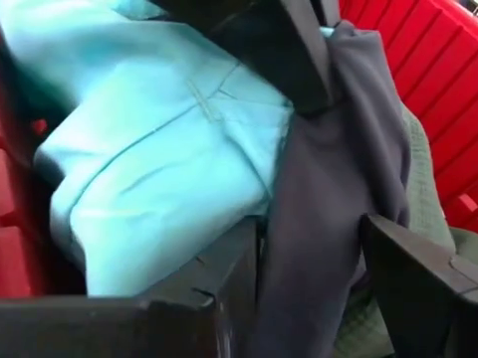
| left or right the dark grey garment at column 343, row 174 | Right. |
